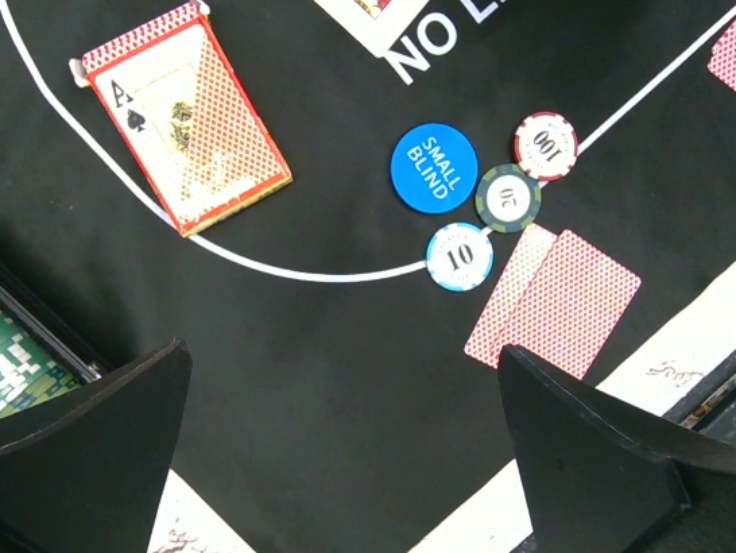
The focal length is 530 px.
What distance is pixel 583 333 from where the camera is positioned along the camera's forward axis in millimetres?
327

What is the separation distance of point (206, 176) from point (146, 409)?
6.95 inches

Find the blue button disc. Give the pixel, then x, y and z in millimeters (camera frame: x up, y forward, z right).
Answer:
(430, 167), at (61, 301, 35)

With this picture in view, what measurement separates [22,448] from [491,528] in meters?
0.317

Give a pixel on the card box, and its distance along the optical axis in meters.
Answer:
(189, 113), 0.268 meters

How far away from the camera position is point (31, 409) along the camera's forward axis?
0.097m

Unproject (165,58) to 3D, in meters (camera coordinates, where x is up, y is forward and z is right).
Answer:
(0.109, 0.264, -0.101)

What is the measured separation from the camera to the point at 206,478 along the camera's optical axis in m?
0.307

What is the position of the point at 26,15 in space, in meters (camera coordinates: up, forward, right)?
(0.135, 0.274, -0.177)

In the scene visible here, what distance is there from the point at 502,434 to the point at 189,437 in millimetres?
189

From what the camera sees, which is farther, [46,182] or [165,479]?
[46,182]

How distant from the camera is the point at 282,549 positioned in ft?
1.038

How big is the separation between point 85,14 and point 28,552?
0.285 m

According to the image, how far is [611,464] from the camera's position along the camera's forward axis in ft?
0.270

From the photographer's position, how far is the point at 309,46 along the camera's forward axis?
0.292 metres

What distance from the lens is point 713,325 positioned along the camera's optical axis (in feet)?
1.107

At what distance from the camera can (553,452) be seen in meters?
0.108

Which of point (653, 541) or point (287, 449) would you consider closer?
point (653, 541)
